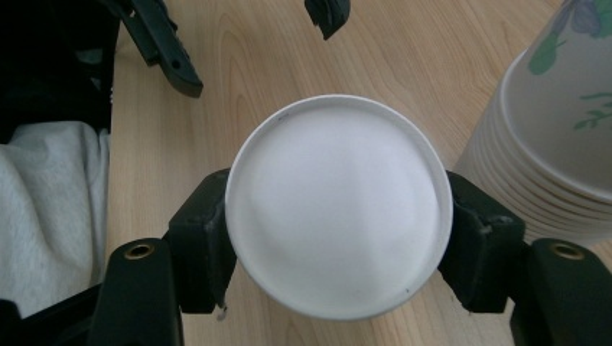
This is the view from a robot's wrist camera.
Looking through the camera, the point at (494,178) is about thirteen centimetres away.
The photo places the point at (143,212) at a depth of twenty-four centimetres.
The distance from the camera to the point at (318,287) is seven centimetres.
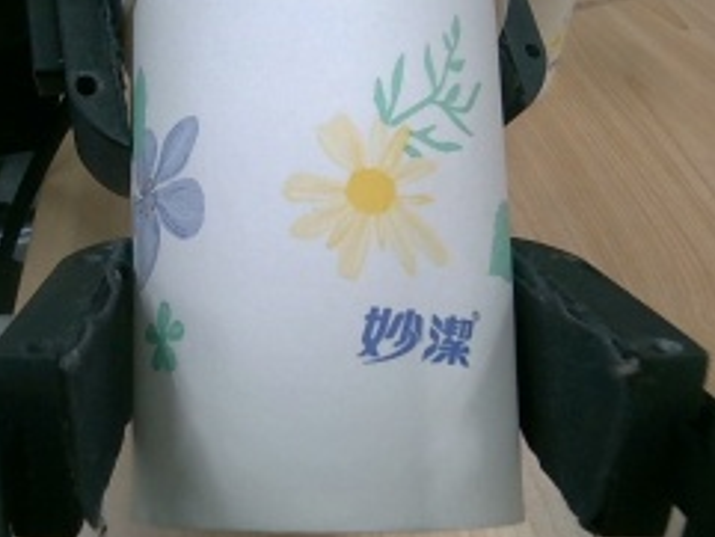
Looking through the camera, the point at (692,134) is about thirty-five centimetres away.
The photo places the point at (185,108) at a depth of eight centimetres.
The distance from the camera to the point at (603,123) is thirty-six centimetres.
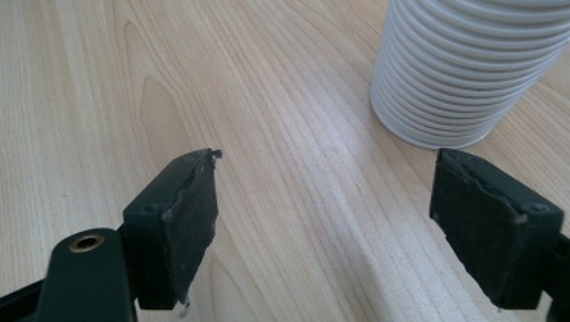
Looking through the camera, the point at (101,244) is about seven centimetres away.
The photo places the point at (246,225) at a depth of seventeen centimetres.
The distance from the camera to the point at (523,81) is twelve centimetres.
